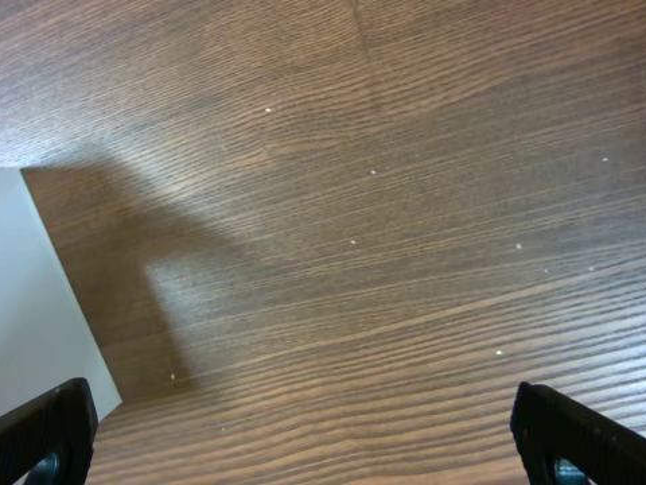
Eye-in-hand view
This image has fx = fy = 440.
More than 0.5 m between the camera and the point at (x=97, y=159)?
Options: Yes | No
No
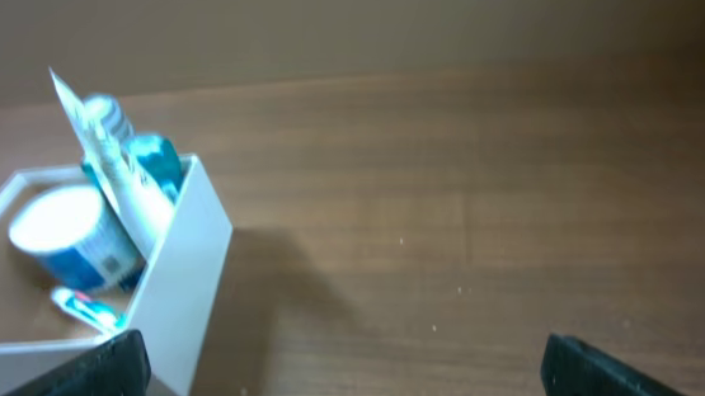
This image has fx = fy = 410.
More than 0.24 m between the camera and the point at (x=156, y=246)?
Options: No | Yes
Yes
